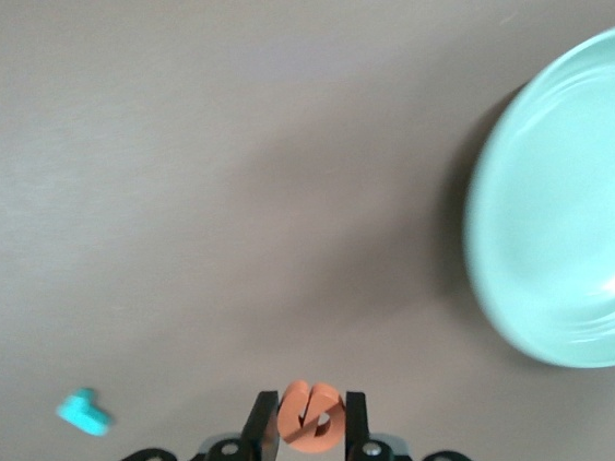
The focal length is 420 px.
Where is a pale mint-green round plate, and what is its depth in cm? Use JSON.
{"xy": [577, 207], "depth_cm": 26.1}
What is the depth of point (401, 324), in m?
0.264
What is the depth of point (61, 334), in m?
0.230
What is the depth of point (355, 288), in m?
0.253
